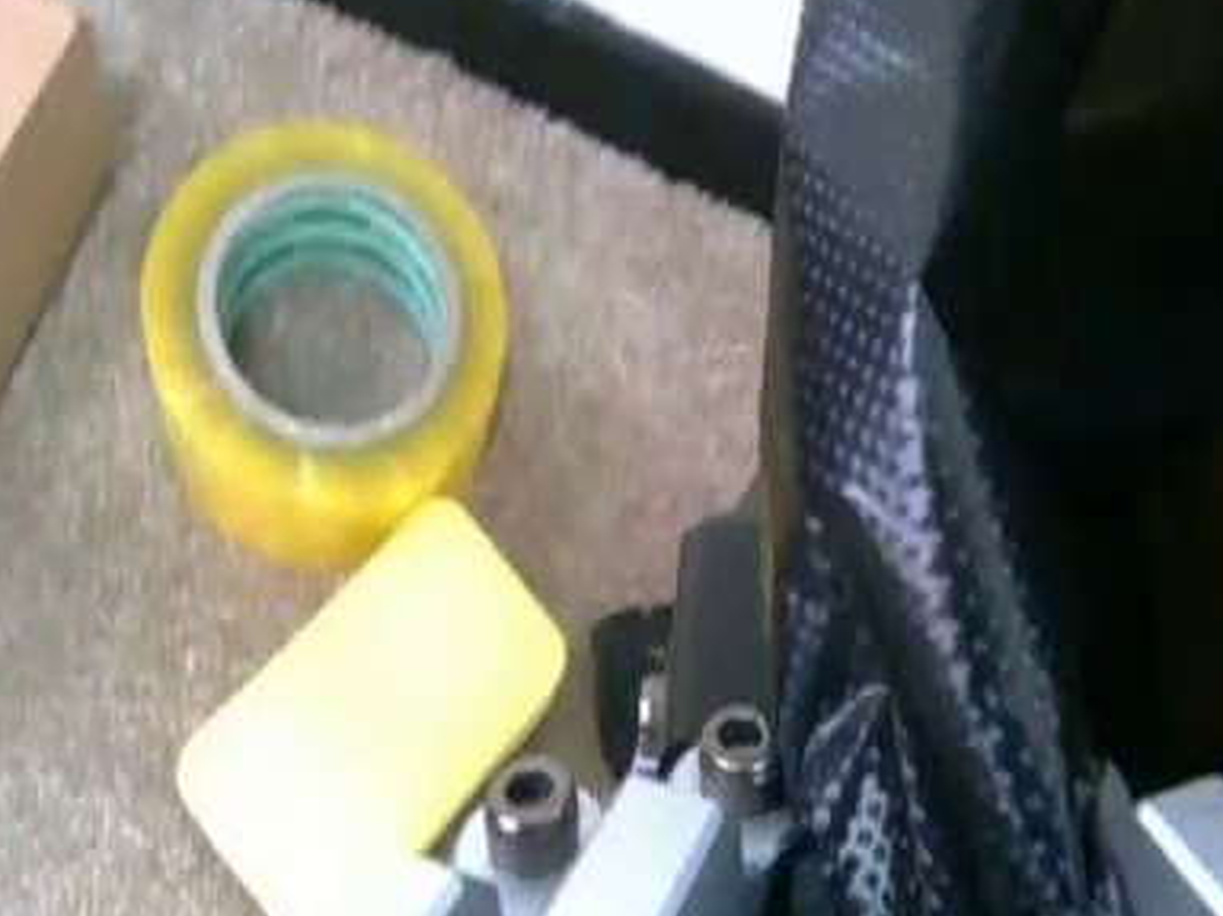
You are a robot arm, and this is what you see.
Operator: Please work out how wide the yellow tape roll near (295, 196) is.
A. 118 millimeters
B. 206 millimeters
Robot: A.
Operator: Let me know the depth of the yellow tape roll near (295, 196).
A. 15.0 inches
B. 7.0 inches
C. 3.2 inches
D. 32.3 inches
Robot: A.
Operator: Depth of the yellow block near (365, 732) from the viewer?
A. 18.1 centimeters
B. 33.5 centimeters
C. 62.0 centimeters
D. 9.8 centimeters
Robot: B.
